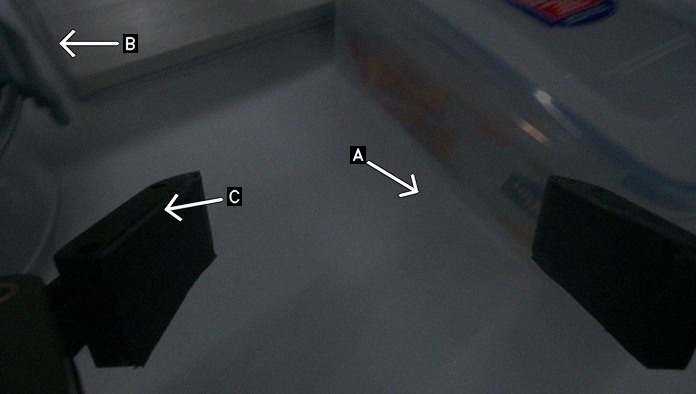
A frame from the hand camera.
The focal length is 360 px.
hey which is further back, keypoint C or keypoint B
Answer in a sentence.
Ranking keypoint C and keypoint B by depth, the farther comes out as keypoint B.

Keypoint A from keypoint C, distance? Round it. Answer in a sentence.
Going straight from keypoint A to keypoint C covers 13 centimeters.

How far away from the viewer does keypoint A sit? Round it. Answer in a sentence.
Keypoint A lies at roughly 18 centimeters from the camera.

